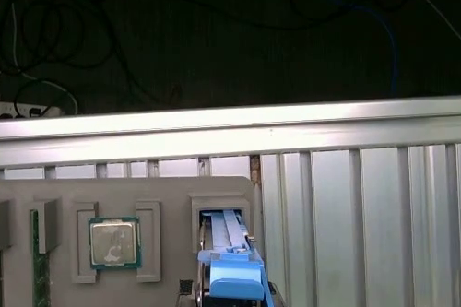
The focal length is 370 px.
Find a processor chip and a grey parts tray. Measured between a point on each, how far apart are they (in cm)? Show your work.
Processor chip: pixel (113, 235), depth ≈ 26.4 cm
Grey parts tray: pixel (29, 223), depth ≈ 27.1 cm
Offset in the image plane ≈ 6.5 cm
Depth offset = 27.1 - 26.4 = 0.7 cm
Distance = √(offset in the image plane² + depth offset²) = √(6.5² + 0.7²) = 6.5 cm
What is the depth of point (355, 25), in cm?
114.5
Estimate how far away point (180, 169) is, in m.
0.28
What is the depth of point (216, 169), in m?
0.29
